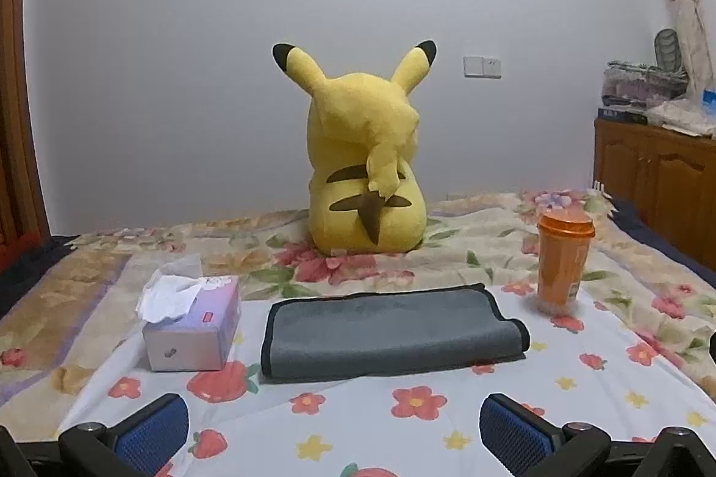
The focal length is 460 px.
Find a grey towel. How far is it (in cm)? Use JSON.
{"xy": [388, 334], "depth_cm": 52.5}
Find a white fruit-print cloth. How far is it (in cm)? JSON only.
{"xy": [363, 450], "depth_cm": 37.2}
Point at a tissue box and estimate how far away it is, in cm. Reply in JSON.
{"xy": [193, 322], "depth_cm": 48.0}
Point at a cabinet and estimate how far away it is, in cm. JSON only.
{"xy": [699, 200], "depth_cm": 119.6}
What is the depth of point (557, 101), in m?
1.740
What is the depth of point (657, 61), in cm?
161.4
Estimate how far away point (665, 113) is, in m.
1.320
